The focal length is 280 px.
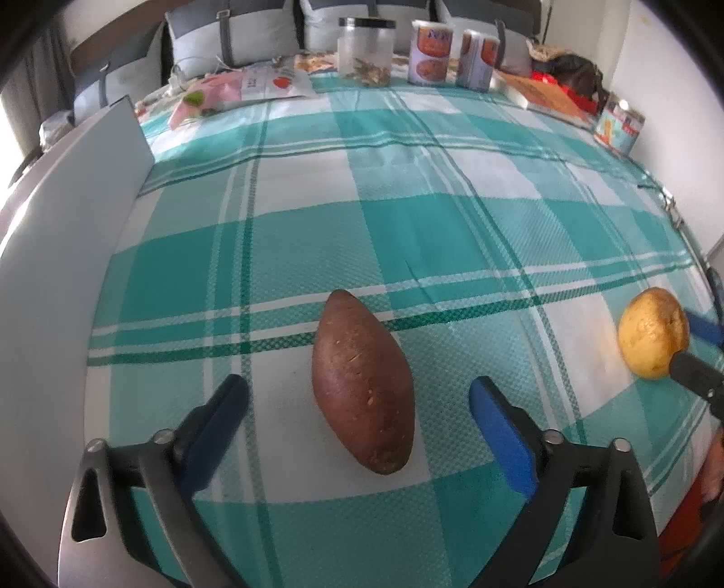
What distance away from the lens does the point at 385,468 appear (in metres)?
0.088

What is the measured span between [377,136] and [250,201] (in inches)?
5.48

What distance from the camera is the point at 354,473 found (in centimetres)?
10.6

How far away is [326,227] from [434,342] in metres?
0.097

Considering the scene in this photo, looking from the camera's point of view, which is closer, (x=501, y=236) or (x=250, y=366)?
(x=250, y=366)

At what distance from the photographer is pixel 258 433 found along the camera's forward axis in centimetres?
11.4

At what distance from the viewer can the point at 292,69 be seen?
0.341m

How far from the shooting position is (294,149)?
8.89 inches

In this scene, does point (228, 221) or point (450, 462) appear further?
point (228, 221)

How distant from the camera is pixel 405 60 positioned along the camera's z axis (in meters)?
0.352

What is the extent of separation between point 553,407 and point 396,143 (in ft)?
0.806

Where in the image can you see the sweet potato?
(362, 382)

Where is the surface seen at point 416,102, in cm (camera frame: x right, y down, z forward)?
(7.6, -26.0, 29.8)

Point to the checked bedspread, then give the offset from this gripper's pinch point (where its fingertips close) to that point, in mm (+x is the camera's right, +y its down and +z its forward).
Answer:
[407,194], offset (35, -112, 62)

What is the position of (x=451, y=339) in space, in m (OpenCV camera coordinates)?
(0.047, 0.020, 0.138)

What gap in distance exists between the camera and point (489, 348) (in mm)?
135

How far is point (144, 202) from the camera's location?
7.80 inches

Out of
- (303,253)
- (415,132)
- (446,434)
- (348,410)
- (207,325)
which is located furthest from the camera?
(415,132)

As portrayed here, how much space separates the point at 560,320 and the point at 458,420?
0.313ft
